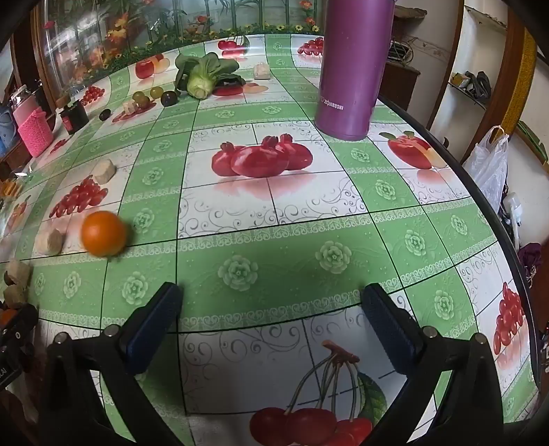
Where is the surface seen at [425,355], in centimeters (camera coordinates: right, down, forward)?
(5.1, 4.4, 4.8)

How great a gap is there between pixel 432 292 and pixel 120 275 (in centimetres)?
20.5

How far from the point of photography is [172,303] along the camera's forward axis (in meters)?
0.092

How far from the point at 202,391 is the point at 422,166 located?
0.877ft

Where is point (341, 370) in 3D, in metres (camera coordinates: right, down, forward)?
(0.034, 0.073, 0.085)

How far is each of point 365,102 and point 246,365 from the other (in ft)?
0.747

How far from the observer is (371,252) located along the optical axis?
0.126 meters

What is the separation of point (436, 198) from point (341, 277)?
13.4 cm

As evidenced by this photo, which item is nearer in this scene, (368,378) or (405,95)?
(368,378)

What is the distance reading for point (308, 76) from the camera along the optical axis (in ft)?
1.159

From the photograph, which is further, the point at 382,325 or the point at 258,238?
the point at 258,238

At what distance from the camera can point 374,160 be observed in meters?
0.186

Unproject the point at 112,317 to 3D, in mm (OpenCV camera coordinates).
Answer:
(-99, 58, 94)

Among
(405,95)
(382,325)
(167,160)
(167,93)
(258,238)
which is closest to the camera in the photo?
(382,325)

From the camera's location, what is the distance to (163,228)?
0.134 m

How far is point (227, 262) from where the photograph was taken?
0.122m

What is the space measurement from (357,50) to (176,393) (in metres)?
0.269

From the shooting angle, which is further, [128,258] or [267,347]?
[128,258]

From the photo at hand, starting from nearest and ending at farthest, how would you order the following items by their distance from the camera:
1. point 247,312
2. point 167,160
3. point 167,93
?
point 247,312
point 167,160
point 167,93

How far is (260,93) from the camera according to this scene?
0.920 ft

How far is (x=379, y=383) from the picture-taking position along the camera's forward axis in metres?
0.078

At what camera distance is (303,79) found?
0.337 meters

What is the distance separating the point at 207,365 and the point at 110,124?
1.229ft
